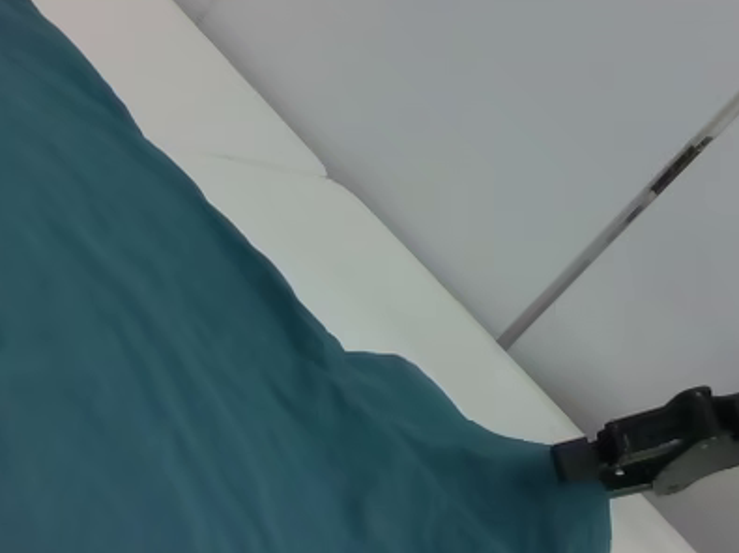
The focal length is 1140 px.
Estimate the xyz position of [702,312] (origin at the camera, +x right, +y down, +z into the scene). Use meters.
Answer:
(0.233, 0.026, 0.804)

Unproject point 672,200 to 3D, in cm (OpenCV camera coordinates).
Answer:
(21.4, -5.4, 80.9)

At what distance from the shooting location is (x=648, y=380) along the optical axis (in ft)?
2.687

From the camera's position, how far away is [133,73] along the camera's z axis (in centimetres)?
72.8

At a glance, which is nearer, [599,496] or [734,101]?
[599,496]

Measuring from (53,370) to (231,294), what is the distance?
16.3cm

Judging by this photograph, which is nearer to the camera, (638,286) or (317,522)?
(317,522)

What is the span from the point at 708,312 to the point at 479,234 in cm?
17.4

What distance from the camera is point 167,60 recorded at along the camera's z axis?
81.1 centimetres

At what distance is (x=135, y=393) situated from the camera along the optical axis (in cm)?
42.6

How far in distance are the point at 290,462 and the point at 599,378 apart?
1.359 ft

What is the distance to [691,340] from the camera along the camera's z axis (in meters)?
0.807

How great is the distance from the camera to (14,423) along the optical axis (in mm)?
360

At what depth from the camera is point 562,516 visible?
562 millimetres

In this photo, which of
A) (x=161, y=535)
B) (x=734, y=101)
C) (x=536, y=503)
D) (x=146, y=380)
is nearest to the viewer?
(x=161, y=535)

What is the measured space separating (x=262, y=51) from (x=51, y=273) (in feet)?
1.705

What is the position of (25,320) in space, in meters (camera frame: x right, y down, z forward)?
(-0.124, 0.016, 0.411)

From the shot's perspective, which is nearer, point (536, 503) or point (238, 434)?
point (238, 434)

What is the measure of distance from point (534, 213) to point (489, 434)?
268 mm

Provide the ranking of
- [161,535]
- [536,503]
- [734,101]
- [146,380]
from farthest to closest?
1. [734,101]
2. [536,503]
3. [146,380]
4. [161,535]

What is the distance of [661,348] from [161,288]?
432 mm

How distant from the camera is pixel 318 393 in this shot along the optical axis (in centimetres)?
53.3

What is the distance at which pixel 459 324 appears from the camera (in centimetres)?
81.4
